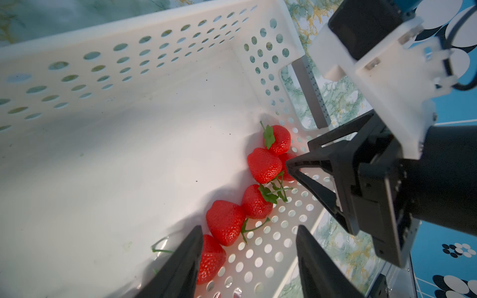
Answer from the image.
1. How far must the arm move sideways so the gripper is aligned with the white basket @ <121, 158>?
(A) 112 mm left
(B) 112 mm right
(A)
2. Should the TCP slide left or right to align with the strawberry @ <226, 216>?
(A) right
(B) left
(B)
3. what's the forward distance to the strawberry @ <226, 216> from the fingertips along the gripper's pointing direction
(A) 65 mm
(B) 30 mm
(A)
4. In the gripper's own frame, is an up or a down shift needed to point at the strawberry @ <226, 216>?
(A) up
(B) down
(B)
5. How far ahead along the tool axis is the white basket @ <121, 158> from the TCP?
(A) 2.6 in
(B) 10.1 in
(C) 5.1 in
(A)
